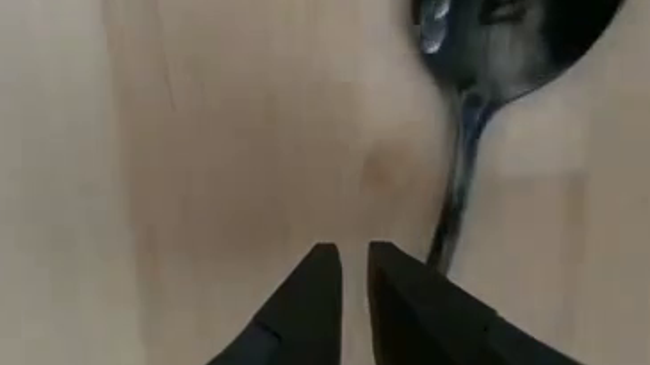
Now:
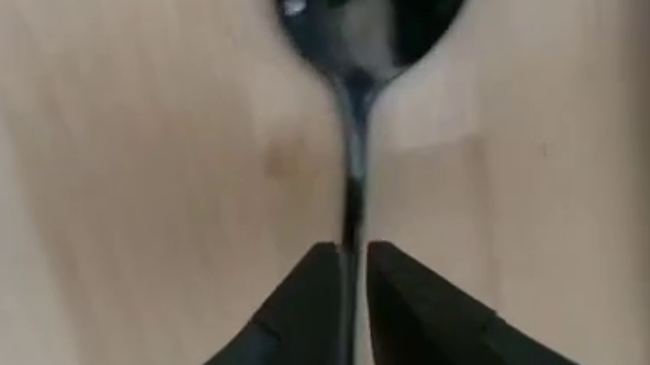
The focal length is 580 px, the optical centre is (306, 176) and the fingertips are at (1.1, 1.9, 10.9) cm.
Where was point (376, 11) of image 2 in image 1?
[512, 29]
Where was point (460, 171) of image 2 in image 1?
[558, 199]
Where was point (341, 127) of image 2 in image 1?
[450, 141]
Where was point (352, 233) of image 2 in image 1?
[440, 246]
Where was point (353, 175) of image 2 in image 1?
[453, 192]
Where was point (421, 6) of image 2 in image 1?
[563, 26]
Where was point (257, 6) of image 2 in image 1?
[389, 5]
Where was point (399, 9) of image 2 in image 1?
[535, 31]
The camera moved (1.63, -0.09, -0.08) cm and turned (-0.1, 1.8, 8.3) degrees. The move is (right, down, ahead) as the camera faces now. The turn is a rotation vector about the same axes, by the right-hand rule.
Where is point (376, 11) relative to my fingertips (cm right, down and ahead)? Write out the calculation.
Same point in image 1: (512, 29)
Lens distortion: small
Corrected for the turn = (512, 29) rotated by (0.1, -1.8, -8.3) degrees = (469, 3)
Shift in x = 469 − 376 = 93 px
Pixels from centre = 469 − 306 = 163 px
Depth = (focal length × move right − pixels from centre × move ahead) / shift = (580 × 1.63 − 163 × (-0.08)) / 93 = (945.4 − (-13.04)) / 93 = 958.44 / 93 = 10.3 cm
Right of the camera = (x − centre x) × depth / focal length = (376 − 306) × 10.3 / 580 = 1.2 cm
Down from the camera = (y − centre y) × depth / focal length = (11 − 176) × 10.3 / 580 = -2.9 cm
Offset = (right, down, depth) − fingertips = (1.2, -2.9, 10.3) − (1.1, 1.9, 10.9) = (0.1, -4.8, -0.6) cm
Between the fingers? no
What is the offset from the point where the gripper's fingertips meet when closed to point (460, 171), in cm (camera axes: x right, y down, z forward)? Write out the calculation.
Same point in image 1: (558, 199)
Lens distortion: small
Corrected for the turn = (558, 199) rotated by (0.1, -1.8, -8.3) degrees = (537, 163)
Shift in x = 537 − 460 = 77 px
Pixels from centre = 537 − 306 = 231 px
Depth = (focal length × move right − pixels from centre × move ahead) / shift = (580 × 1.63 − 231 × (-0.08)) / 77 = (945.4 − (-18.48)) / 77 = 963.88 / 77 = 12.5 cm
Right of the camera = (x − centre x) × depth / focal length = (460 − 306) × 12.5 / 580 = 3.3 cm
Down from the camera = (y − centre y) × depth / focal length = (171 − 176) × 12.5 / 580 = -0.1 cm
Offset = (right, down, depth) − fingertips = (3.3, -0.1, 12.5) − (1.1, 1.9, 10.9) = (2.2, -2.0, 1.6) cm
Between the fingers? no
